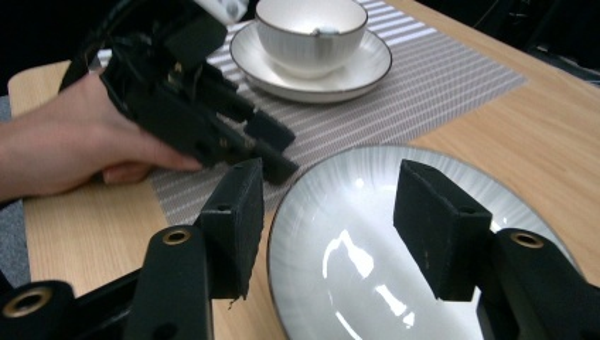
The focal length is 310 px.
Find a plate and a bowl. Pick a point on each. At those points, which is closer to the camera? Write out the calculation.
Plate: at (351, 291), depth ≈ 18.9 cm
Bowl: at (303, 41), depth ≈ 28.1 cm
Comparison: 18.9 < 28.1
Closer to the camera: plate
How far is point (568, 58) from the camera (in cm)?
170.7
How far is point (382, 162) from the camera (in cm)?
23.5
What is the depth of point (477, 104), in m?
0.346
